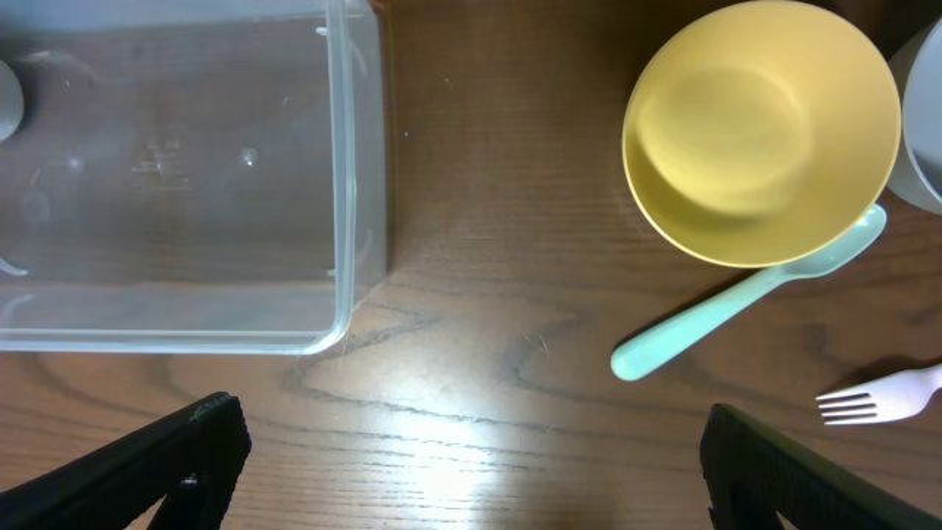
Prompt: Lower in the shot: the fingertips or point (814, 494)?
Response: Point (814, 494).

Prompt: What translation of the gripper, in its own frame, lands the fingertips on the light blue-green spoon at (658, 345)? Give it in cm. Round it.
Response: 11 centimeters right / 9 centimeters down / 16 centimeters forward.

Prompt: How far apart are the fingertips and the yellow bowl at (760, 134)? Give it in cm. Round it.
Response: About 25 centimeters.

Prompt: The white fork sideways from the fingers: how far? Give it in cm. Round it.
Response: 23 centimeters right.

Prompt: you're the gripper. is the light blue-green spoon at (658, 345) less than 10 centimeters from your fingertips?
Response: No.

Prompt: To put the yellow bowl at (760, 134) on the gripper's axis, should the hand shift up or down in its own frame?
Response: Up.

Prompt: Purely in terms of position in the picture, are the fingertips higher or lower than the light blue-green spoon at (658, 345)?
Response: Lower.

